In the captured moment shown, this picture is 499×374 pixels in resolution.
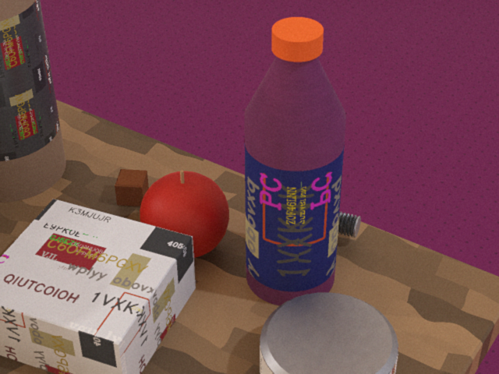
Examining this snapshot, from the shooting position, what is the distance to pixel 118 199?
28.19 inches

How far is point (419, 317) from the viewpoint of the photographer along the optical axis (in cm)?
62.5

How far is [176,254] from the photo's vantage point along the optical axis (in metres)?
0.603

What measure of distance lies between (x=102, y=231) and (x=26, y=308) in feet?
0.265

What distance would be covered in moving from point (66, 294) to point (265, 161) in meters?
0.149

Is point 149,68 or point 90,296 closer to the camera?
point 90,296

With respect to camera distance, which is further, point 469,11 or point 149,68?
point 469,11

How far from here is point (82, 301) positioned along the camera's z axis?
569 mm

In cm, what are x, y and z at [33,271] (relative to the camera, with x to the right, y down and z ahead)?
(-13.8, 5.4, 59.1)

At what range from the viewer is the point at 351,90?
2.597m

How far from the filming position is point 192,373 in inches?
23.16

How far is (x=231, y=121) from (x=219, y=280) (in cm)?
184.0

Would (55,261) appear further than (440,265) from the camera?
No

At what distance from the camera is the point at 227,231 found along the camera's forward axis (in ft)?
2.284

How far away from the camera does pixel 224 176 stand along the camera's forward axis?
2.457 ft

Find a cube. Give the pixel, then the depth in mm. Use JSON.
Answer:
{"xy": [131, 187], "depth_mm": 707}

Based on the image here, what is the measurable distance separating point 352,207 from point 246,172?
1624mm

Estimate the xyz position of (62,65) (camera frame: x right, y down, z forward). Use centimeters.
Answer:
(-55.1, -36.0, 271.6)
